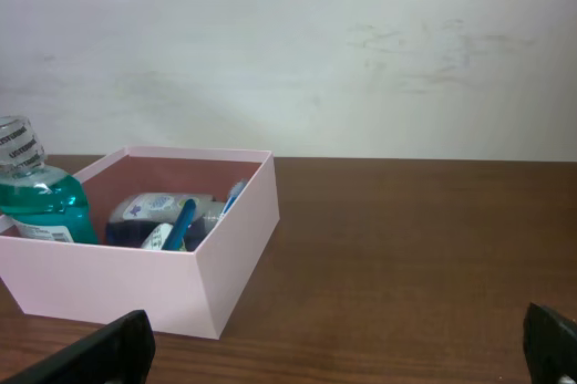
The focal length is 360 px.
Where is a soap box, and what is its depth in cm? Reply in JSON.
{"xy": [73, 281], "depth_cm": 28.7}
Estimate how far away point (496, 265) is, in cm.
37.2
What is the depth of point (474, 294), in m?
0.336
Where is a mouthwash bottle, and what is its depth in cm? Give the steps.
Location: (38, 194)
Edges: (2, 212), (56, 167)
Apparent size = sqrt((56 - 2)^2 + (212 - 167)^2) = 70 px
True size: about 5.2 cm
Depth = focal length * true size / apparent size = 360 * 5.2 / 70 = 26.7 cm
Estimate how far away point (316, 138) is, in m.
0.618
